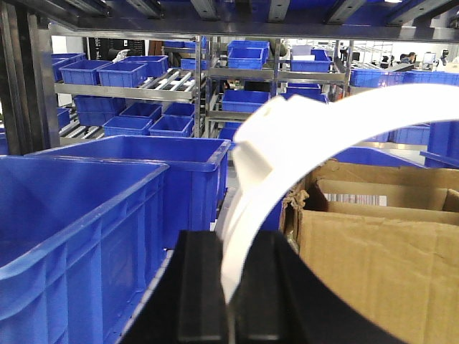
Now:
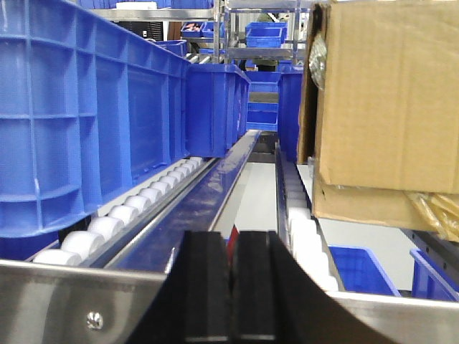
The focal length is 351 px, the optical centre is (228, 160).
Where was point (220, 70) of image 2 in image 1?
[199, 170]
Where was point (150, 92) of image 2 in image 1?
[126, 232]
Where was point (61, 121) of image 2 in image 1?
out of view
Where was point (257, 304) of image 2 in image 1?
on the gripper
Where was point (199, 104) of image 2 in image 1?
[176, 201]
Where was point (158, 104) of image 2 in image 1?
[133, 234]
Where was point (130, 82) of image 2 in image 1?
[103, 249]
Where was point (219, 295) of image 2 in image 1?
on the gripper
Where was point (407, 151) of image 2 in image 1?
out of view
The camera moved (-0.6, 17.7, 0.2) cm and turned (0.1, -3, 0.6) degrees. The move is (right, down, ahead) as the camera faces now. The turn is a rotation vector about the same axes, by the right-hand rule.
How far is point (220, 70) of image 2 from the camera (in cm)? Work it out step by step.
In image 1: (199, 170)
Lens distortion: small
Without the rotation = (199, 170) rotated by (-0.1, 3, -0.6) degrees = (218, 171)
Shift in y = 171 - 70 = 101 px
Pixels from centre = 171 - 160 = 11 px
Depth = (focal length · move down - pixels from centre · move ahead) / shift = (351 · 17.7 - 11 · 0.2) / 101 = (6212.7 - 2.2) / 101 = 6210.5 / 101 = 61.5 cm
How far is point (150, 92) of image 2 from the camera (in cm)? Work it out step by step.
In image 1: (126, 232)
Lens distortion: small
Without the rotation = (126, 232) rotated by (-0.1, 3, -0.6) degrees = (146, 233)
Shift in y = 233 - 92 = 141 px
Pixels from centre = 233 - 160 = 73 px
Depth = (focal length · move down - pixels from centre · move ahead) / shift = (351 · 17.7 - 73 · 0.2) / 141 = (6212.7 - 14.6) / 141 = 6198.1 / 141 = 44.0 cm
